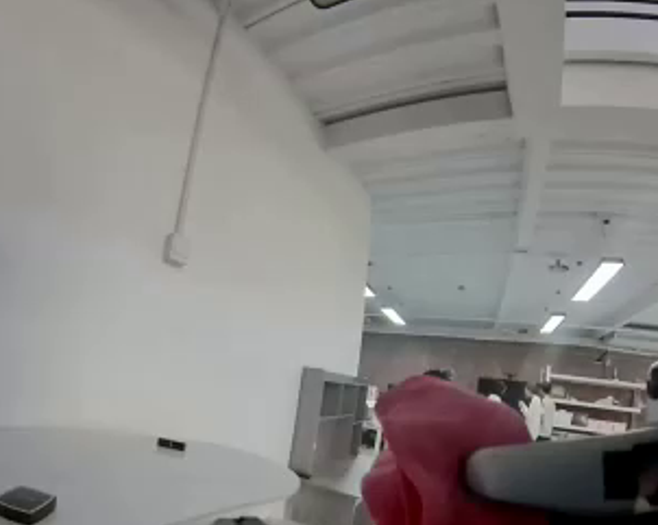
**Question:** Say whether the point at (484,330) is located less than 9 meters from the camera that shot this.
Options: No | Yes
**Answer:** Yes

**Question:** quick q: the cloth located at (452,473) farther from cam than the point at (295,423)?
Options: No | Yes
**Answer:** No

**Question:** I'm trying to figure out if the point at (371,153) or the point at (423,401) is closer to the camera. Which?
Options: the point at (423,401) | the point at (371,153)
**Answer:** the point at (423,401)

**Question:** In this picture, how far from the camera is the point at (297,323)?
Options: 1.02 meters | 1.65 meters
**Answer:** 1.65 meters

